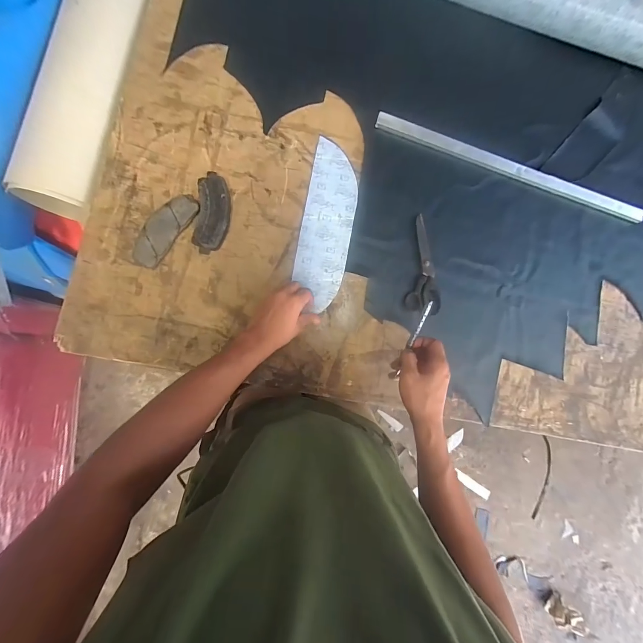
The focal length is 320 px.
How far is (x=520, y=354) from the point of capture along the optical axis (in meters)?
0.634

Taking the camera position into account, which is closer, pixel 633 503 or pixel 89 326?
pixel 89 326

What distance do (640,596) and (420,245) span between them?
233.3 centimetres

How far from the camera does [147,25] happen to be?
23.26 inches

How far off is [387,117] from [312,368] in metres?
0.519

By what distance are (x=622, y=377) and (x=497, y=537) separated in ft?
4.104

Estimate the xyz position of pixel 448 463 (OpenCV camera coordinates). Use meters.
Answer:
(0.166, 0.185, 0.407)

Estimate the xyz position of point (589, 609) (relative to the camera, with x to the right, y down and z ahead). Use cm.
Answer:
(136.4, 145.7, 156.4)

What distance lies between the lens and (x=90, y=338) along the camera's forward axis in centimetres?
54.3

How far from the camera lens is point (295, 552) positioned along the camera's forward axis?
211mm

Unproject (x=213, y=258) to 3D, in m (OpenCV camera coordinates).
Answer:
(-0.193, -0.114, 0.576)

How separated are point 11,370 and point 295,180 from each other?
1.066 meters

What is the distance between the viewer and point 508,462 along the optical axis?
1.553 m

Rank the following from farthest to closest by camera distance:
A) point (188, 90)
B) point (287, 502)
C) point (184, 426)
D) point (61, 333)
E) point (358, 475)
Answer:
point (188, 90), point (61, 333), point (184, 426), point (358, 475), point (287, 502)

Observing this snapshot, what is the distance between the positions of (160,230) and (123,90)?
0.274m

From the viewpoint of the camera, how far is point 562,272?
659 millimetres

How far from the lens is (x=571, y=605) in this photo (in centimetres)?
149.8

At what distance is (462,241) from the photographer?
0.620 metres

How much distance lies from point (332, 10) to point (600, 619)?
2691 mm

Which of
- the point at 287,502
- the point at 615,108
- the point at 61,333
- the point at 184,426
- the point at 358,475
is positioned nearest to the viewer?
the point at 287,502

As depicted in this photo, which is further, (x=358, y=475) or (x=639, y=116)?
(x=639, y=116)

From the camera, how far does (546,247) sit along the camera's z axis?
2.167 feet
